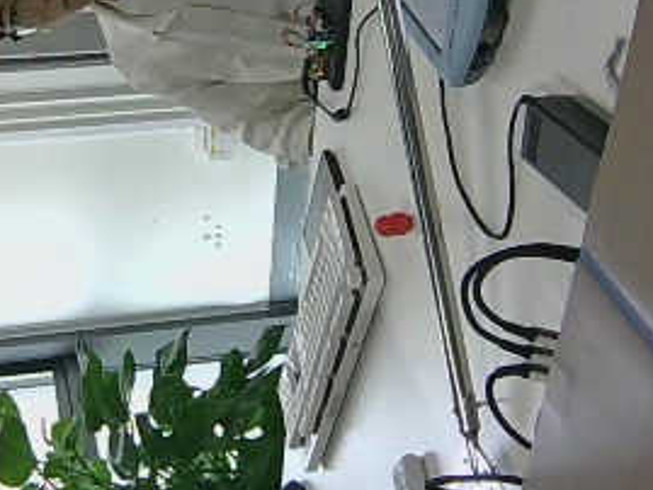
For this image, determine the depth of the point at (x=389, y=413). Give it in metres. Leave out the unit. 1.219
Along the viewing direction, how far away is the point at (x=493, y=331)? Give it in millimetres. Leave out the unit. 846
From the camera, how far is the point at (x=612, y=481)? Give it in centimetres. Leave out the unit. 64.3
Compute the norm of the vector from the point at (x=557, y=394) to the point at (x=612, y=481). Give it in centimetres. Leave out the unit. 6.4
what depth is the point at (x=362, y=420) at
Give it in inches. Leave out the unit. 51.6
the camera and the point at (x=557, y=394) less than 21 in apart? No
